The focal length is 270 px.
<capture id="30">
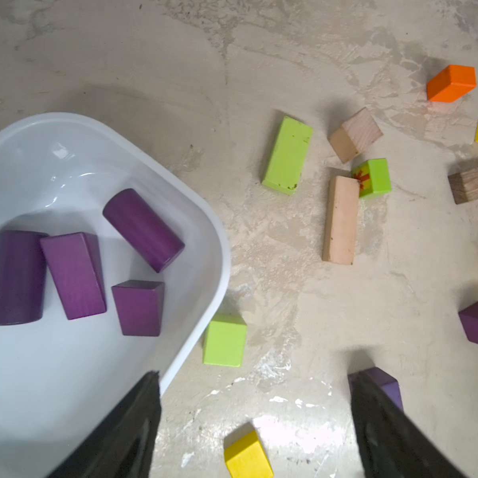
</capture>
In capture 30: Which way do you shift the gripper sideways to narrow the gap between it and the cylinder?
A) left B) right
A)
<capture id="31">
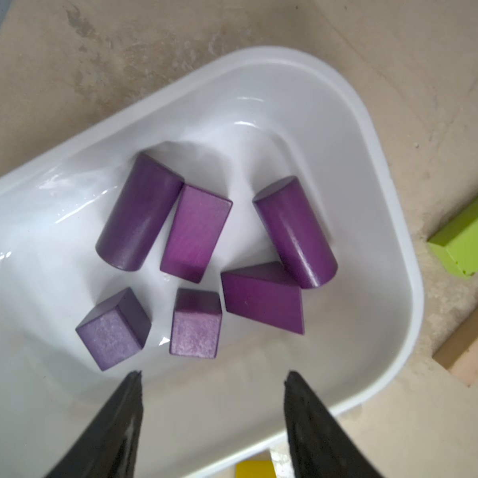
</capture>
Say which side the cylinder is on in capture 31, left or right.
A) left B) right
A)
